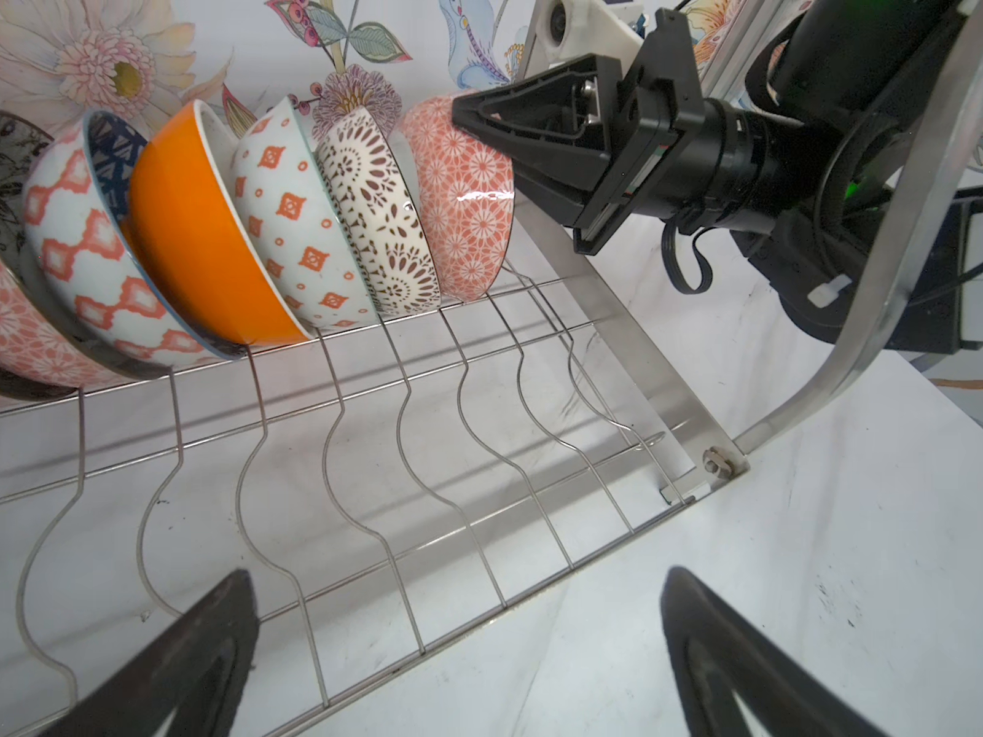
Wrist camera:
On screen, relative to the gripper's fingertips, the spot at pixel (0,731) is lower.
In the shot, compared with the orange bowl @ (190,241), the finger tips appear lower.
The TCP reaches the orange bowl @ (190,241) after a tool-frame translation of 10.7 cm to the left, 5.3 cm up and 10.4 cm forward.
